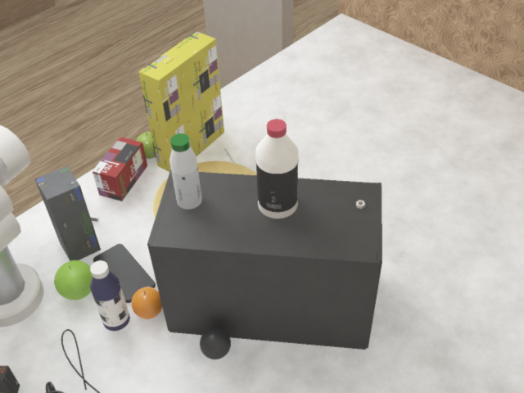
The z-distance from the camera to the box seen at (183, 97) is 1.43 m.
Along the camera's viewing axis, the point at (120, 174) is 1.44 m out.
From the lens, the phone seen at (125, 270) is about 1.33 m away.
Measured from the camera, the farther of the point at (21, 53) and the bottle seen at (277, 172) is the point at (21, 53).
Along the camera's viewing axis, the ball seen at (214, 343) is 1.15 m out.
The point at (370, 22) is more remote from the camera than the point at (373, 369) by 0.79 m.
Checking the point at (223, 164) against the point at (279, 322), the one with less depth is the point at (279, 322).
